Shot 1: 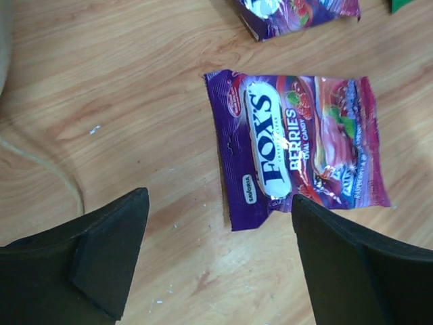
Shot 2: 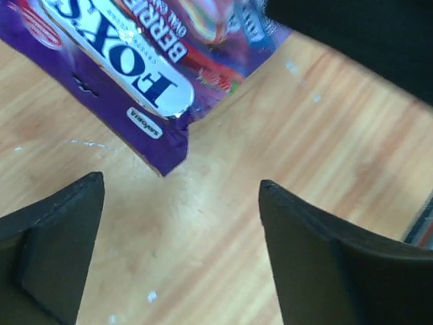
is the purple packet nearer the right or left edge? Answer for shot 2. left
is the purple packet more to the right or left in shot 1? right
